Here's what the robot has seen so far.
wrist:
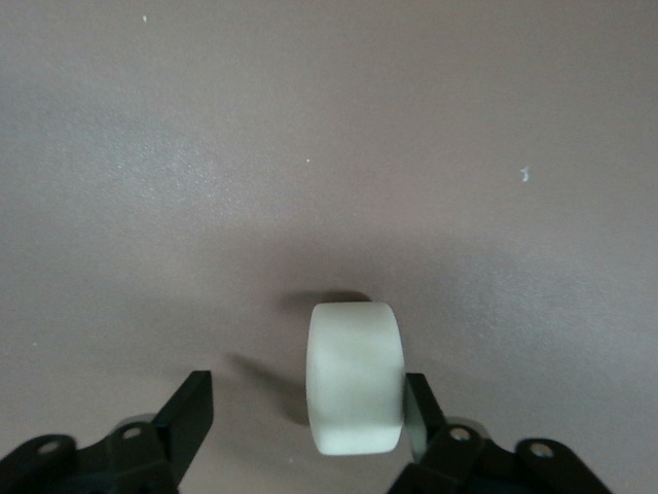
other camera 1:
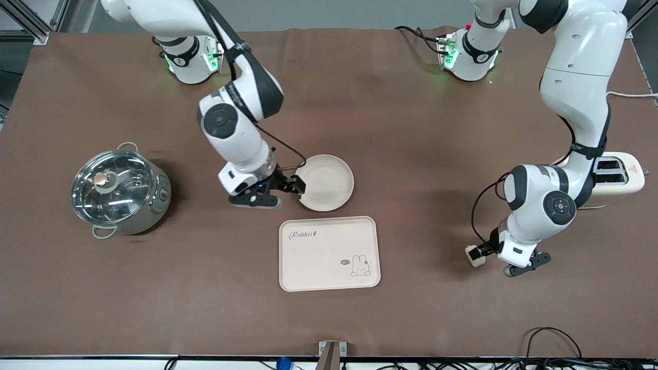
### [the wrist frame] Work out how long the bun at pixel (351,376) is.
Around 6 cm long.

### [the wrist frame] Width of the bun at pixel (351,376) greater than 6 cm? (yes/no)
No

